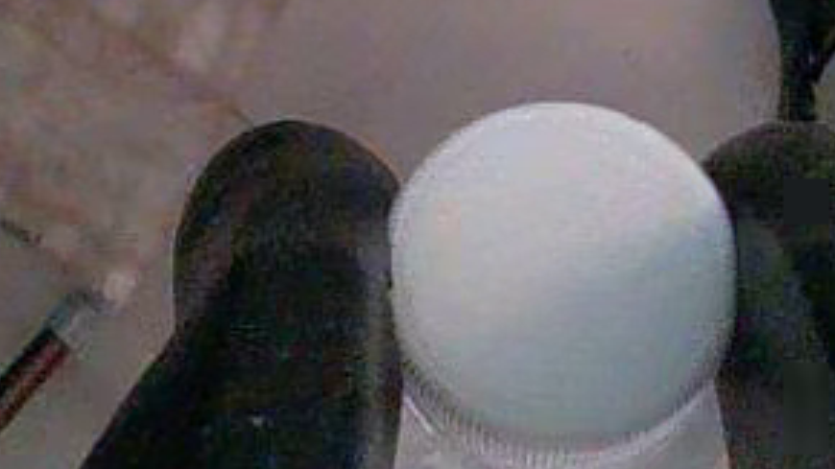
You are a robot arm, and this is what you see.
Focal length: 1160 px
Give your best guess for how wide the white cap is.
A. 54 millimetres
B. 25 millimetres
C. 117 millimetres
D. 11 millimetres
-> B. 25 millimetres
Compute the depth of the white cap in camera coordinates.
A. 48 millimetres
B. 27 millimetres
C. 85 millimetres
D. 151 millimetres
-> C. 85 millimetres
